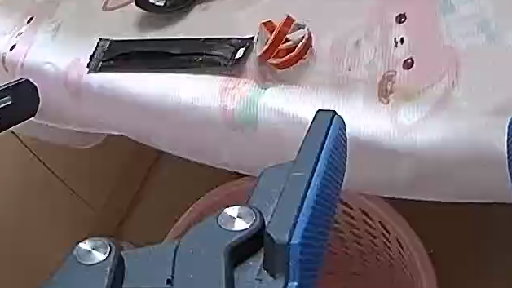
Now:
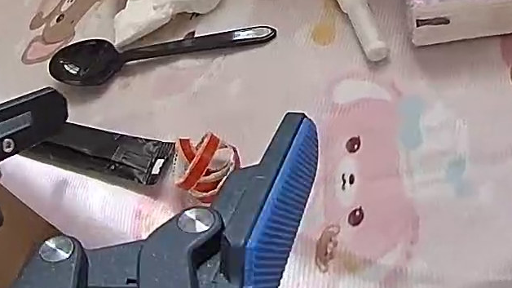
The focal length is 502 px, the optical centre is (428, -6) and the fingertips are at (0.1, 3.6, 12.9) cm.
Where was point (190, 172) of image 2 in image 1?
[270, 44]
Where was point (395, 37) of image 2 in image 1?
out of view
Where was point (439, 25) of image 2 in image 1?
out of view
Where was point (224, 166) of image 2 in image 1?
[299, 38]
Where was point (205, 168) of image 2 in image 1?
[283, 37]
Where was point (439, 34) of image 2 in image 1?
out of view
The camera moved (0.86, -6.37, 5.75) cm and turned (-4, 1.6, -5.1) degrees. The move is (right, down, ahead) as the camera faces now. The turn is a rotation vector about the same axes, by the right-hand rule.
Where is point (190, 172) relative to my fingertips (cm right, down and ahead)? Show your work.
Same point in image 1: (270, 44)
Lens distortion: too large to triangulate
Depth by eye: about 15.4 cm
Right of the camera: about -8.4 cm
Down from the camera: about 6.2 cm
From the fingertips = (right, down, depth) - fingertips = (-8.4, 6.2, 15.4) - (0.1, 3.6, 12.9) = (-8.5, 2.6, 2.5) cm
Between the fingers? no
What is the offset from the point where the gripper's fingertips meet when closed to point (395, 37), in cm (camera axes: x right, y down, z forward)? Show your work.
Same point in image 1: out of view, so can't triangulate
Depth by eye: about 22.2 cm
Right of the camera = (x - centre x) * depth / focal length = (395 - 428) * 22.2 / 502 = -1.5 cm
Down from the camera = (y - centre y) * depth / focal length = (37 - (-6)) * 22.2 / 502 = 1.9 cm
From the fingertips = (right, down, depth) - fingertips = (-1.5, 1.9, 22.2) - (0.1, 3.6, 12.9) = (-1.6, -1.7, 9.3) cm
Between the fingers? no
